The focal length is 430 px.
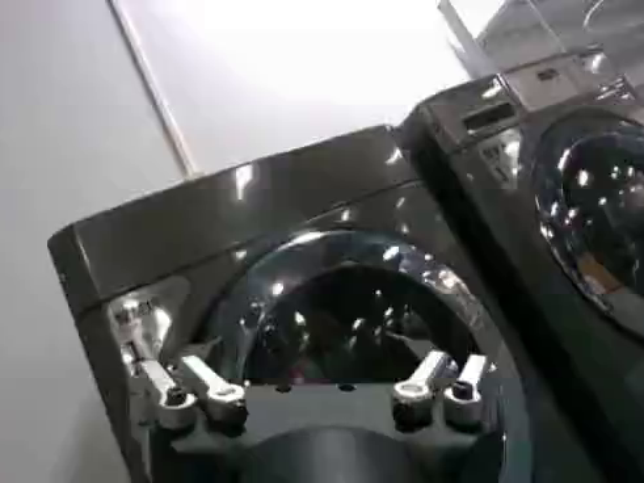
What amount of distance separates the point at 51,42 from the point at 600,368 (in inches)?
79.86

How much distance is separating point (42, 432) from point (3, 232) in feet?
2.106

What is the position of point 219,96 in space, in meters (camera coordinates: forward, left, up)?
(1.781, 0.430, 0.607)

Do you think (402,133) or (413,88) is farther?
(413,88)

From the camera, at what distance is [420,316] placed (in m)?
0.709

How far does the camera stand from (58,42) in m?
1.623

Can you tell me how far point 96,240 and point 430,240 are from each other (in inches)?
22.14

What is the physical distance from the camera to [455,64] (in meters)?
2.322

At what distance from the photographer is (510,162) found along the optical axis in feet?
3.068

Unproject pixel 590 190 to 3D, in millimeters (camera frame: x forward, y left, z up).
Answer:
(1159, -683, 129)

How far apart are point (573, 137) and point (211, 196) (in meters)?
0.817

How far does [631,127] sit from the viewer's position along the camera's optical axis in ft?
3.530

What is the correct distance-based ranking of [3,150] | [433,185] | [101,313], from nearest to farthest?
1. [101,313]
2. [433,185]
3. [3,150]

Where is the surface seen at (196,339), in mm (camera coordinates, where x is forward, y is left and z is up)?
(596, 178, -138)

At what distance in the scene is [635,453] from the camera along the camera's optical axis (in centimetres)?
77.3

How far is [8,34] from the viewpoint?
156.7cm

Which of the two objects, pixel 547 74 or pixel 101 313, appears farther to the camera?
pixel 547 74

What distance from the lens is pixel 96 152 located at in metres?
1.522

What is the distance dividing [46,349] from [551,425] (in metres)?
1.327

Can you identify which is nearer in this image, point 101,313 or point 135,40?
point 101,313

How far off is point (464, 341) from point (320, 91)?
154.9 centimetres

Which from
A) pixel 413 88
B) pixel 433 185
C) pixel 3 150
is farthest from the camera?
pixel 413 88

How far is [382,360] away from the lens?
2.240 feet
